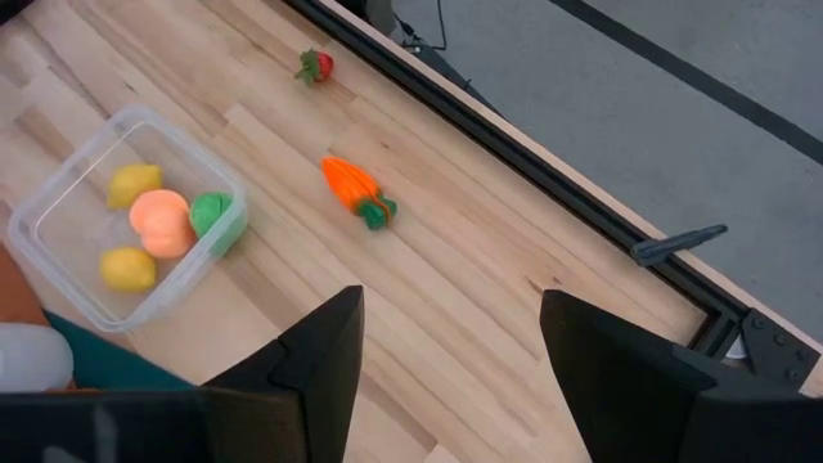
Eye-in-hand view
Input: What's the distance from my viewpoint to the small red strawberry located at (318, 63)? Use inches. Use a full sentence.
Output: Seen from the camera, the small red strawberry located at (318, 63) lies at a depth of 18.0 inches.
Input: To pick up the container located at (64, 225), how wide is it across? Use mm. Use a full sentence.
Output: The real width of the container located at (64, 225) is roughly 172 millimeters.
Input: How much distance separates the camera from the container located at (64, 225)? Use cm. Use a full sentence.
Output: The container located at (64, 225) has a depth from the camera of 45.0 centimeters.
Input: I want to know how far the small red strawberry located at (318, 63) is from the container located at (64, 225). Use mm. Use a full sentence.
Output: The container located at (64, 225) lies at a distance from the small red strawberry located at (318, 63) of about 325 millimeters.
